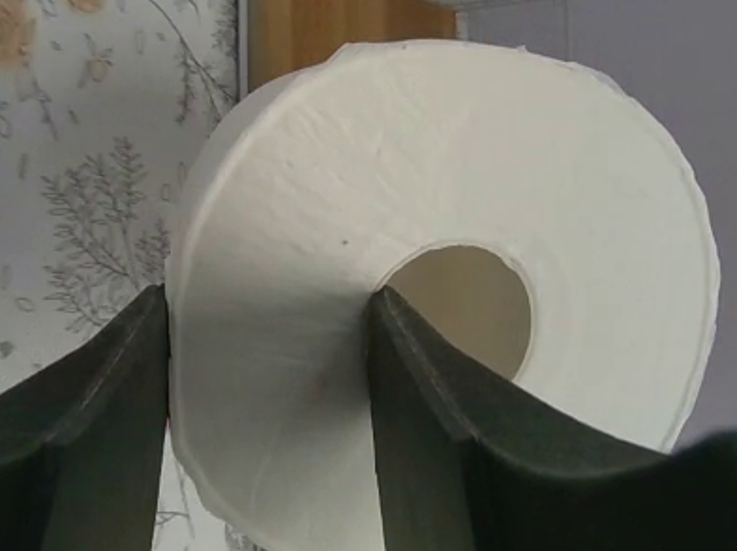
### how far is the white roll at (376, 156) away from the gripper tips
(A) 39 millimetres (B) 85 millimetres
A

